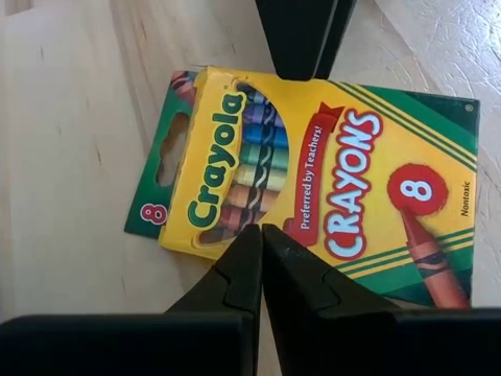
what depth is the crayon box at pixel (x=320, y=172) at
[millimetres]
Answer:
Approximately 116 mm.
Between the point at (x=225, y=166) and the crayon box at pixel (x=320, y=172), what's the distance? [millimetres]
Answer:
32 mm
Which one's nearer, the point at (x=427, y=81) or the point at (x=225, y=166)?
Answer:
The closer one is the point at (x=225, y=166).
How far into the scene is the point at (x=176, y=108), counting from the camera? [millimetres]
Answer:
135 mm.
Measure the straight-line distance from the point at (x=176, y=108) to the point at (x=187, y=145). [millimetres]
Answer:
About 22 mm.
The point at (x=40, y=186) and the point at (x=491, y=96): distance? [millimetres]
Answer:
They're about 180 mm apart.
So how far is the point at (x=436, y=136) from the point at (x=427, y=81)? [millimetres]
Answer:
I get 34 mm.
